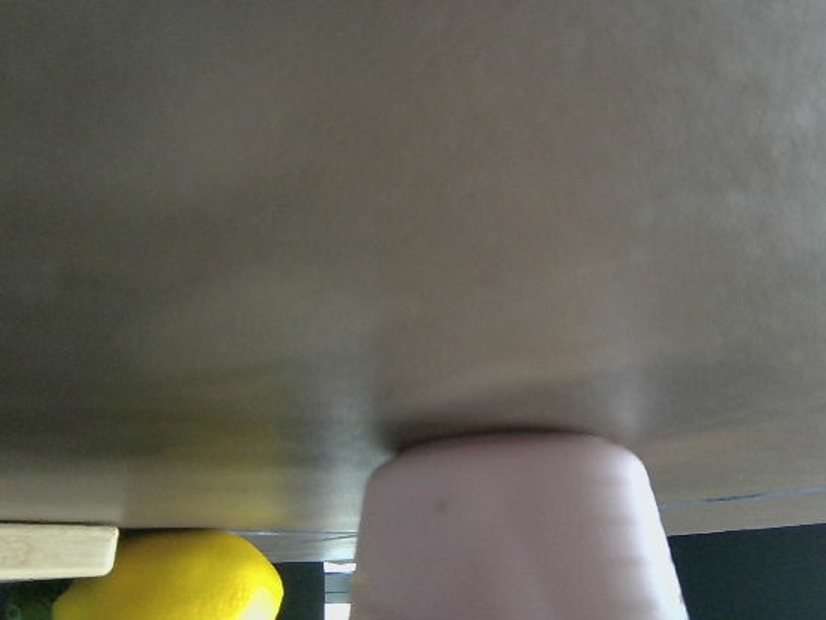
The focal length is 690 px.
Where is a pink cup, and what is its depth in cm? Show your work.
Position in the image: (501, 526)
Opposite edges: (361, 526), (661, 526)
Apparent size = 661 - 361 = 300 px
Physical size ~ 5.5 cm
Depth = focal length * physical size / apparent size = 690 * 5.5 / 300 = 12.7 cm
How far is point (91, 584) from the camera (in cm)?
26.2
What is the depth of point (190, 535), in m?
0.29
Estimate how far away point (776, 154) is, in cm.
4.4
